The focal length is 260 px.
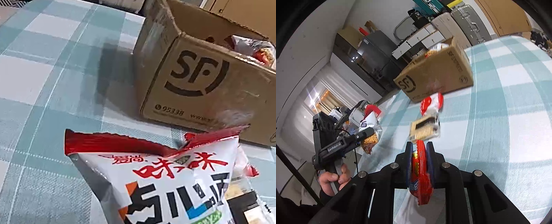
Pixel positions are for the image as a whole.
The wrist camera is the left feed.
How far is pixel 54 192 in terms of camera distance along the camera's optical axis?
225mm

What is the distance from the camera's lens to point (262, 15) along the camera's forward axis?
272.0 cm

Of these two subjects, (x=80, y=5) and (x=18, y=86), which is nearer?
(x=18, y=86)

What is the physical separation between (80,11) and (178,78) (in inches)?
14.42

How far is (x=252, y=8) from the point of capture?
267.2 cm

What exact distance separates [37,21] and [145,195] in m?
0.462

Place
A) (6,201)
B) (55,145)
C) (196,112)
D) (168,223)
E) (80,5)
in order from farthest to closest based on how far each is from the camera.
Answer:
1. (80,5)
2. (196,112)
3. (55,145)
4. (6,201)
5. (168,223)

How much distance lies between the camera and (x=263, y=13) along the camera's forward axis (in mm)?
2706

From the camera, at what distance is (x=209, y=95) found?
305mm

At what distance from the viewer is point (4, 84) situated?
30.7cm

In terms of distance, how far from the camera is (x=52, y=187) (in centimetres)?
22.7

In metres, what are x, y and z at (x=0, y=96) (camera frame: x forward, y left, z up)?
(0.290, 0.173, 0.023)

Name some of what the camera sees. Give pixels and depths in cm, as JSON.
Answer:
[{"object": "checked tablecloth", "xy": [3, 132], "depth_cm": 25.4}, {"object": "cardboard SF box", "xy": [219, 81], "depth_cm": 29.1}]

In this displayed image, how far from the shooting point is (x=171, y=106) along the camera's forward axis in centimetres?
31.5

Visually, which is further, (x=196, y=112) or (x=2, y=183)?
(x=196, y=112)

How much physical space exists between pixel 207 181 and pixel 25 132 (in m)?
0.227

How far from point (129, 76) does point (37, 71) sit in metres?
0.140

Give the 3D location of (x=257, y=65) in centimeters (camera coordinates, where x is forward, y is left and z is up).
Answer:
(27.8, -13.8, 5.8)
